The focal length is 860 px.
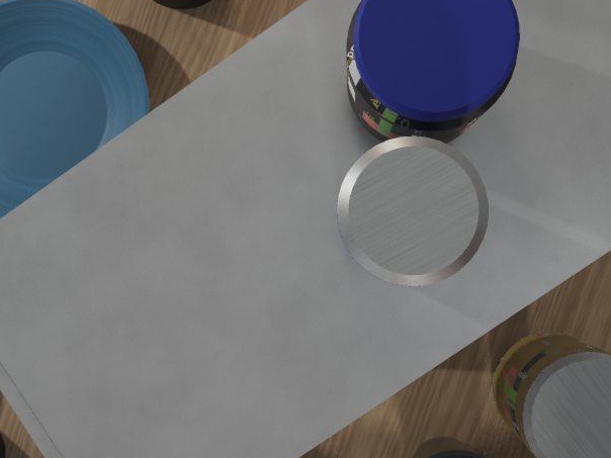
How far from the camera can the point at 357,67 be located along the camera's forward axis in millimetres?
343

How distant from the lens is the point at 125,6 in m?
0.608

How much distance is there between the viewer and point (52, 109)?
606mm

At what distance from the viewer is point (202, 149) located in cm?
44.1

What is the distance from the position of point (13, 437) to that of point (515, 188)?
1.299 feet

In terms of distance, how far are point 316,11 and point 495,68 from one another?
0.136 m

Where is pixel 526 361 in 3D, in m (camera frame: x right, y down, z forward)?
(0.133, 0.080, 0.526)

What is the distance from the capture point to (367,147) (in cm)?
43.7

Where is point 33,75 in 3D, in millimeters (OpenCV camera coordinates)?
(-193, -109, 607)

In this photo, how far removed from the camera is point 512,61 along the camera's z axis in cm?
33.3

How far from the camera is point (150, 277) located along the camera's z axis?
442mm

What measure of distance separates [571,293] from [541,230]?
0.575 ft

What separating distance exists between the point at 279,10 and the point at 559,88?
9.34 inches

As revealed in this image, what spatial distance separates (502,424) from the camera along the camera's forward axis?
59.1 cm

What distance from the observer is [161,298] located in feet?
1.448

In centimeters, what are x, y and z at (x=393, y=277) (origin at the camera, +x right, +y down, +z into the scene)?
(3.1, 1.7, 30.4)
